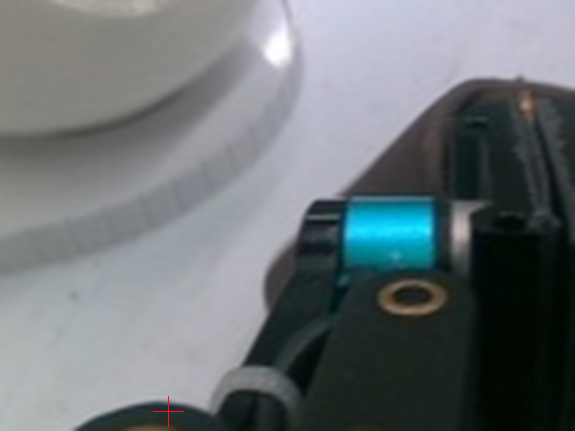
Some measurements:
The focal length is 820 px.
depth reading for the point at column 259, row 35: 290 millimeters.
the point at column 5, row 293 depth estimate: 244 millimeters.
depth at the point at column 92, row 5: 205 millimeters.
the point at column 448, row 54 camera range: 294 millimeters.
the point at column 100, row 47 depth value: 214 millimeters.
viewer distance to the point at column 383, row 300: 70 millimeters.
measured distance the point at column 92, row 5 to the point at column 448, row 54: 137 millimeters.
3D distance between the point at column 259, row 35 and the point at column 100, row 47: 86 millimeters.
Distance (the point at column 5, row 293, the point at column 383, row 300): 193 millimeters.
